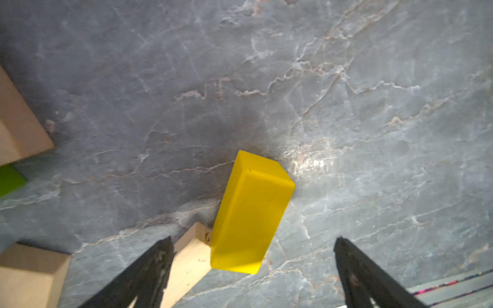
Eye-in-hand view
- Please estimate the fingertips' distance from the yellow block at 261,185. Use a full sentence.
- The distance from the fingertips to the yellow block at 261,185 is 3.8 cm.
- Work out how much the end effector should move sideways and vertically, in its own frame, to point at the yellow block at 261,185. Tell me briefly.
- Move 0.6 cm right and 3.7 cm up.
